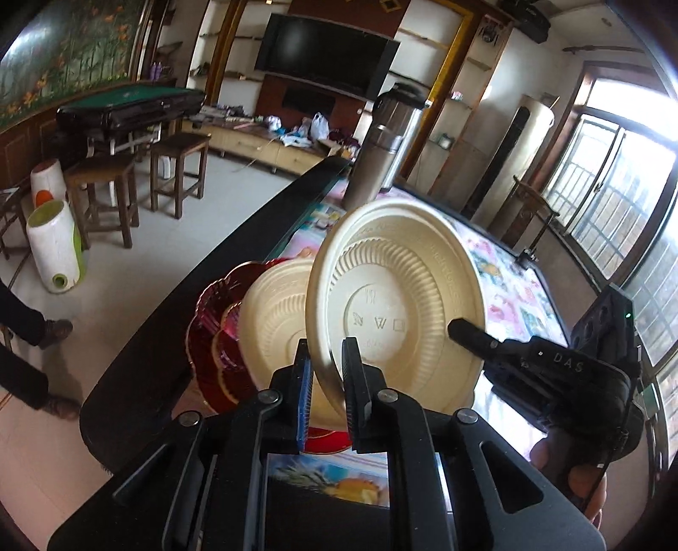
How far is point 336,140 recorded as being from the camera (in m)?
2.204

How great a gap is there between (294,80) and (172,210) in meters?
1.693

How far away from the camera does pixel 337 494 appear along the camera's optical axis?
6.54 inches

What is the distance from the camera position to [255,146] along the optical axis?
82.85 inches

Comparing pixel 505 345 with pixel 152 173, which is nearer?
pixel 505 345

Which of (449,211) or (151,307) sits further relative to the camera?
(151,307)

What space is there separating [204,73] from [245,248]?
2.976 metres

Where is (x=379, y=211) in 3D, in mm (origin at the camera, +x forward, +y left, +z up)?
(152, -32, 40)

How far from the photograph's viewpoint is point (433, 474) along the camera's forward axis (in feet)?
0.145

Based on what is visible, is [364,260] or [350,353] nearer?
[350,353]

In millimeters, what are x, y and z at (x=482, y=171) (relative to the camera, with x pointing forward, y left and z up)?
(1939, -1440, 975)

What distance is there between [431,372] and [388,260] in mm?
90

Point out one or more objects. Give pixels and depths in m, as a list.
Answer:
- table (521,296): 0.547 m
- cream bowl (403,296): 0.191 m

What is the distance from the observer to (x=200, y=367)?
0.175m

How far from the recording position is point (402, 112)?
52.4cm

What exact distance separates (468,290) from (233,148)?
2.510 metres

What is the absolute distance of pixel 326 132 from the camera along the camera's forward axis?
2176mm

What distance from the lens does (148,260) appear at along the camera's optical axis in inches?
44.56
